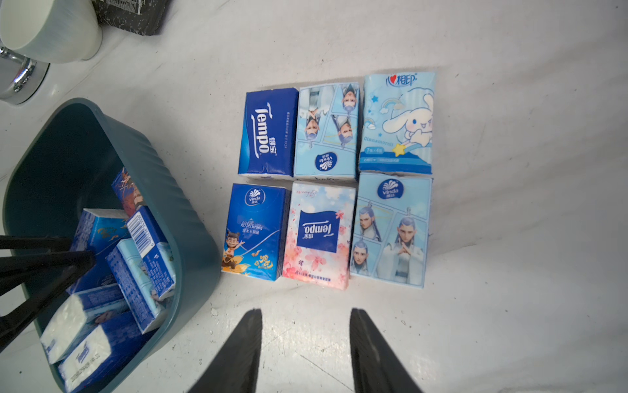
Counting only the direction the gripper points, the dark teal storage box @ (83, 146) is ahead of the jaw tips by 18.9 centimeters.
In the gripper frame, the vertical correction needed to align with the dark teal storage box is 2.2 centimeters up.
The horizontal offset in the image from the tool tip to the pink blossom Tempo packet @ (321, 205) is 1.2 centimeters to the right.
